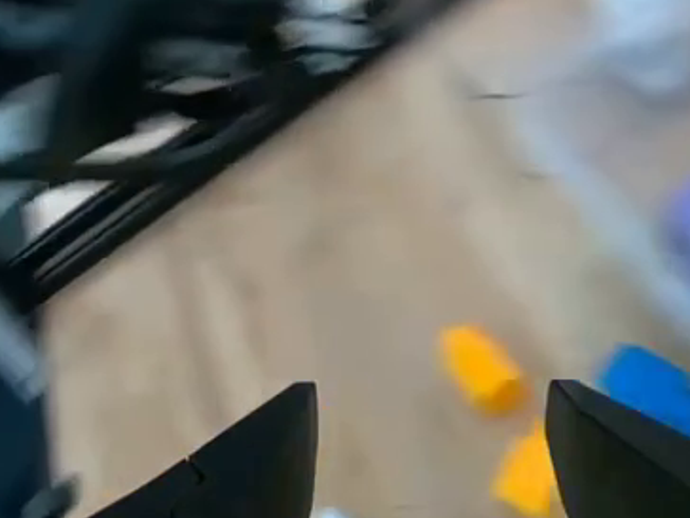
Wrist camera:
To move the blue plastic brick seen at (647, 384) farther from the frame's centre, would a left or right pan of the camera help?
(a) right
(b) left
(b)
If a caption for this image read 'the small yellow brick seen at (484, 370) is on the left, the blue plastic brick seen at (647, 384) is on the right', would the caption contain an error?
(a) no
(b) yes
(a)
